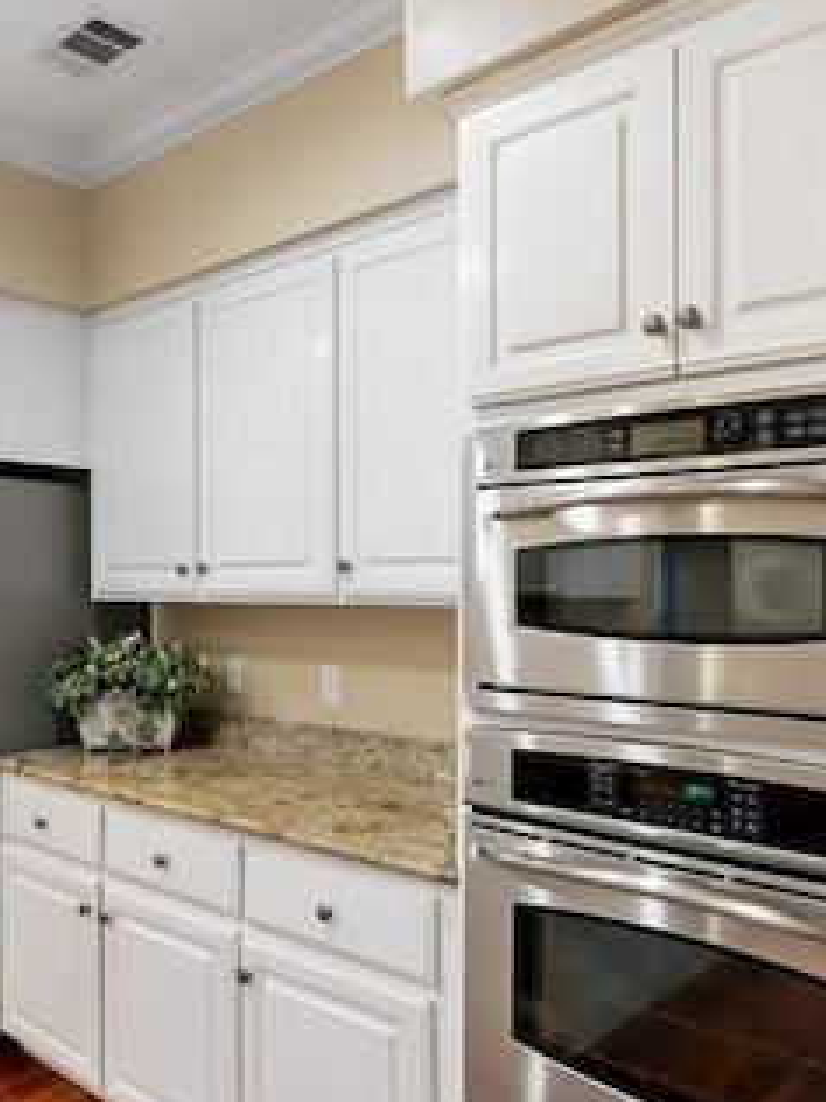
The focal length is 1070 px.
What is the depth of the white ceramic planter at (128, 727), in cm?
311.5
